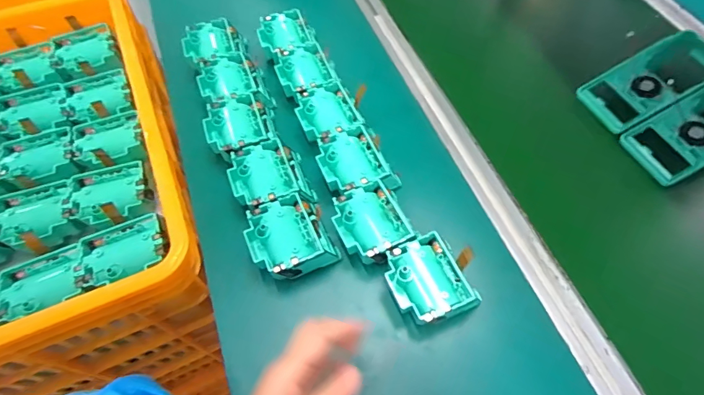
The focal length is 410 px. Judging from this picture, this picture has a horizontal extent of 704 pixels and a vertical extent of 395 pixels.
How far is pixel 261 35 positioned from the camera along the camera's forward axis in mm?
562

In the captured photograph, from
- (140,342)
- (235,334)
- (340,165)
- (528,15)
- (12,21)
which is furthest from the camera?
(528,15)

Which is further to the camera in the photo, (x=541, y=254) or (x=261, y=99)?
(x=261, y=99)

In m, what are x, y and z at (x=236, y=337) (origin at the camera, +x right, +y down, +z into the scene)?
(-0.111, 0.136, 0.399)

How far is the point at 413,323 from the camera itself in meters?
0.39

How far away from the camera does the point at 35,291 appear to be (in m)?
0.40

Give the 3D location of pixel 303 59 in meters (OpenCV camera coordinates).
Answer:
(-0.062, -0.177, 0.532)

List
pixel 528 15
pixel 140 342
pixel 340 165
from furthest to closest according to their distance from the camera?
1. pixel 528 15
2. pixel 140 342
3. pixel 340 165

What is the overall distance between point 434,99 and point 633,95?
0.25 m

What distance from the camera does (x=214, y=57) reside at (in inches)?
20.87

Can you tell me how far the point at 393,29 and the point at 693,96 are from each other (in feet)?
1.31

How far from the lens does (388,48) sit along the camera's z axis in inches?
23.21

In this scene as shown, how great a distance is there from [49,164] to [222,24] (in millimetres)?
275

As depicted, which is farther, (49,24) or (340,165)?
(49,24)

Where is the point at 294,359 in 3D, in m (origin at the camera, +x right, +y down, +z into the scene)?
(-0.040, 0.113, 0.286)

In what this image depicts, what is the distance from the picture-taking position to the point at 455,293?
1.213ft

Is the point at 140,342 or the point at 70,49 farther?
the point at 70,49

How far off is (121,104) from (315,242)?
326 millimetres

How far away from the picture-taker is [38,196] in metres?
0.46

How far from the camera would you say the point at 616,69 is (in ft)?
1.75

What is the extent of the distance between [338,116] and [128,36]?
0.993 ft

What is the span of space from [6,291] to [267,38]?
40.9cm

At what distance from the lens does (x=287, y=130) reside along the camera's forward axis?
531 mm
